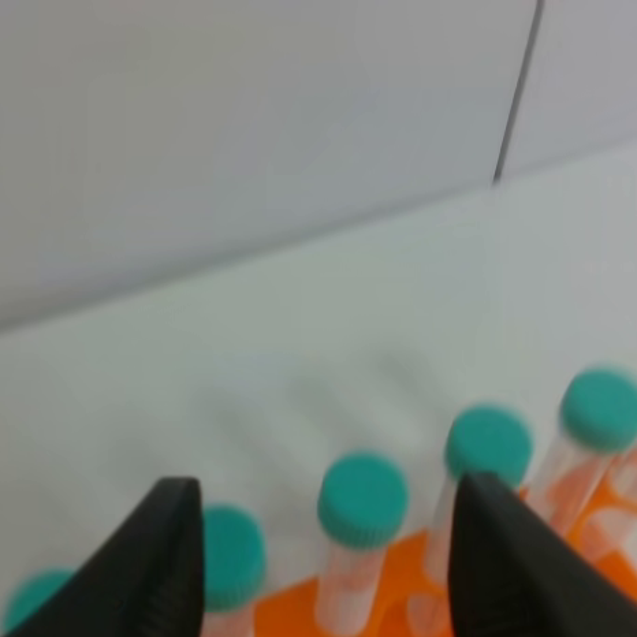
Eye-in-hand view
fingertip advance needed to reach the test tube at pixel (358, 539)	6 cm
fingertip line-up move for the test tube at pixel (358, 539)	Right 1 cm, then down 4 cm
